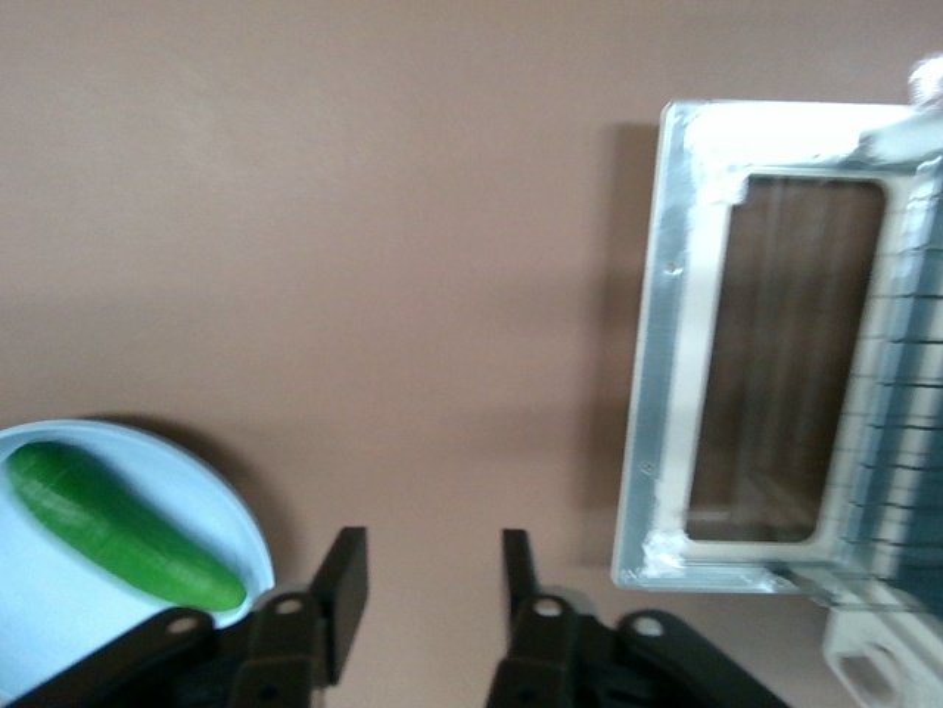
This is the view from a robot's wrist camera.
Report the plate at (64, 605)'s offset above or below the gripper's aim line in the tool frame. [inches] Move the gripper 5.8 in down.
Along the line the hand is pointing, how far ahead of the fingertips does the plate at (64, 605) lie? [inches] Still 8.4 in.
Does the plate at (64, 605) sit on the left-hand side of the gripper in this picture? Yes.
